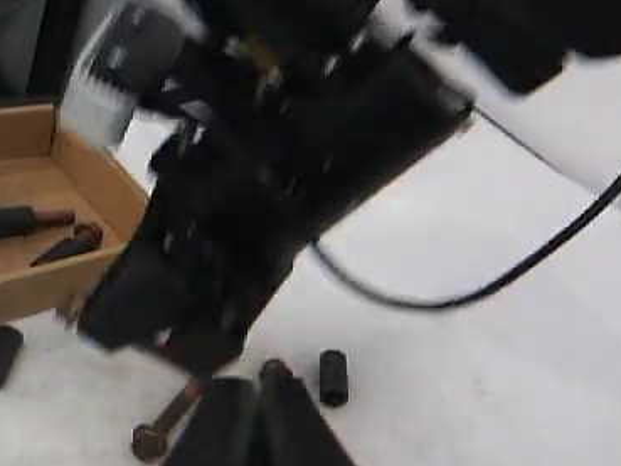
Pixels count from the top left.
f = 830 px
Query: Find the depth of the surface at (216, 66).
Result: 30.1 cm.
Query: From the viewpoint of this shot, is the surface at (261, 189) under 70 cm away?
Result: Yes.
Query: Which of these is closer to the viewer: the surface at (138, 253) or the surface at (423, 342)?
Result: The surface at (138, 253).
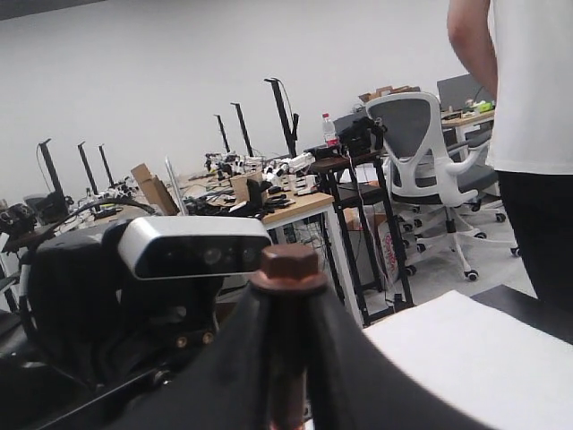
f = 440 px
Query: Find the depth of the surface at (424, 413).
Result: 6.3 cm.
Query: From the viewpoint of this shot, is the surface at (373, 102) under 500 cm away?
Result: Yes.
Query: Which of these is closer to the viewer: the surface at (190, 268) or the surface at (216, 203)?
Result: The surface at (190, 268).
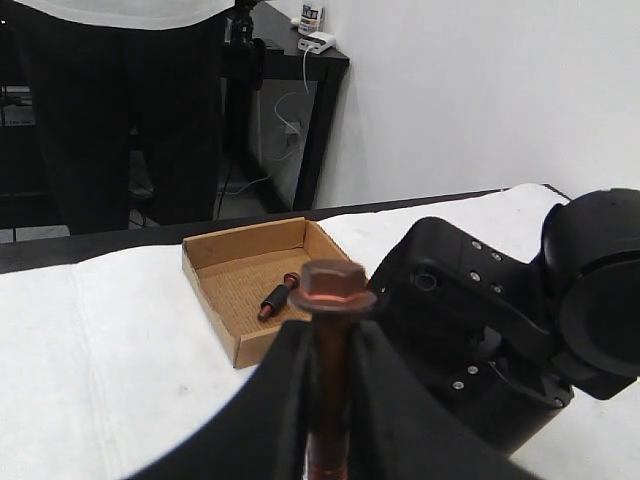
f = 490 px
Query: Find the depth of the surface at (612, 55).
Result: 76.8 cm.
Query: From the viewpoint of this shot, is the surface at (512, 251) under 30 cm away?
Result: No.
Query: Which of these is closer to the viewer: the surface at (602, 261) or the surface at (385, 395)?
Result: The surface at (385, 395).
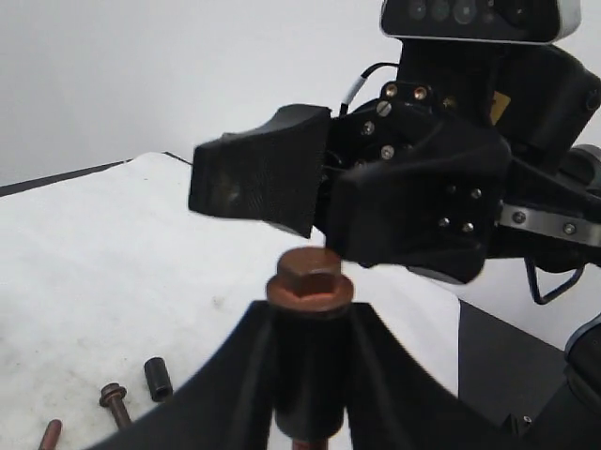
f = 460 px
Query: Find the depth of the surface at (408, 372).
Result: 8.3 cm.
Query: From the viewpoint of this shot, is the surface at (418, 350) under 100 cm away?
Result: Yes.
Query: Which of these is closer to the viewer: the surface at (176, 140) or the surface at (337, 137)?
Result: The surface at (337, 137).
